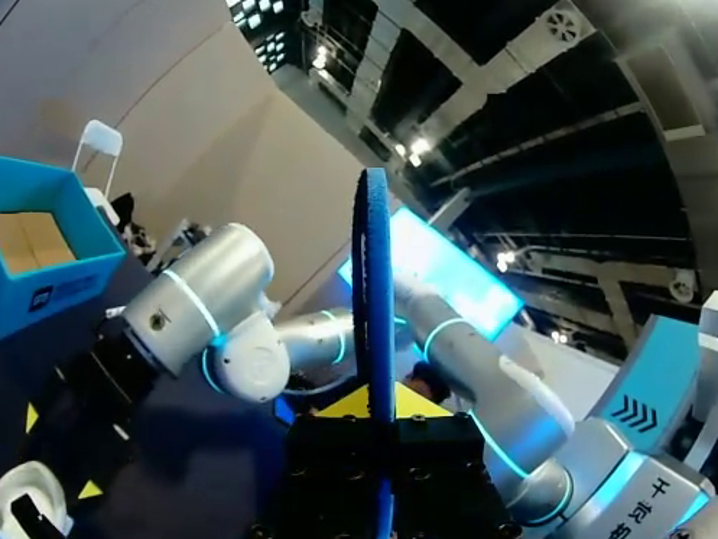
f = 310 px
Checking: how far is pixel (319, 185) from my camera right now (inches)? Approximately 88.3 in.
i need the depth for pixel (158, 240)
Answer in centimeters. Approximately 219.8 cm.
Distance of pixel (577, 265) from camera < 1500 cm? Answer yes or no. Yes.
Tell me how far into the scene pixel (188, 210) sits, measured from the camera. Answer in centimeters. Approximately 219.4 cm.
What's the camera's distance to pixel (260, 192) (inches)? Approximately 87.5 in.
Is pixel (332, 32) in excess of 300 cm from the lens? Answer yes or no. Yes.
